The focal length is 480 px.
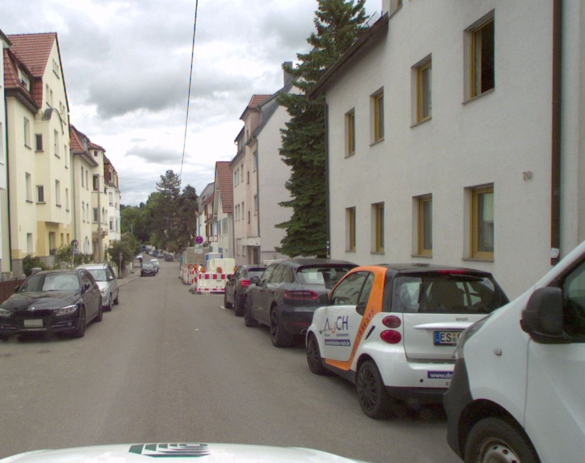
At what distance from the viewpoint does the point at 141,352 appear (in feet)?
25.3

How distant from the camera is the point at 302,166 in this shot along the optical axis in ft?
80.8

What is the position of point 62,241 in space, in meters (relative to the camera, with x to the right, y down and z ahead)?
(-16.48, 0.65, 32.09)

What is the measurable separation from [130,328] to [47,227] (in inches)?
806

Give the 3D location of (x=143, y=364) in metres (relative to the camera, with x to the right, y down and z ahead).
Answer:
(-2.19, 1.96, 6.81)

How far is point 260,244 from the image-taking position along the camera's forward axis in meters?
31.0

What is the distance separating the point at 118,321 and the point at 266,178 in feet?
65.9

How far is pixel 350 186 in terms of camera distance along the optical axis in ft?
51.9

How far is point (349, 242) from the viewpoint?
16265mm

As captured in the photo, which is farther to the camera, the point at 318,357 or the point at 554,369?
the point at 318,357

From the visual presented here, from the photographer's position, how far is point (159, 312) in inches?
565

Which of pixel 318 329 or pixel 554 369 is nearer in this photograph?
pixel 554 369

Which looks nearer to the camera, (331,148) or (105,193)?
(331,148)

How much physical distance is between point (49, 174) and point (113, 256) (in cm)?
2705

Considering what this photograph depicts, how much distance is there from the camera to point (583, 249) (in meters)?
2.74

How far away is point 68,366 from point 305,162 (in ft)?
62.7

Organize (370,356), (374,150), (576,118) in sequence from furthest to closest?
(374,150)
(576,118)
(370,356)

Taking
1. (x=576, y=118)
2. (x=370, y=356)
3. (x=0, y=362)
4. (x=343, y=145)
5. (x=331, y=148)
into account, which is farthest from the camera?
(x=331, y=148)

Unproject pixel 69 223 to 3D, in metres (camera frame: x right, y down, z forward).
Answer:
(-16.88, -0.73, 33.99)

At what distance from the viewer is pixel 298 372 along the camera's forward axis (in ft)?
22.7

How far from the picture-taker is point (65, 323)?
347 inches

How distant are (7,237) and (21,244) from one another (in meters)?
0.81

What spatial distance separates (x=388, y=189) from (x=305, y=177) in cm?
1110
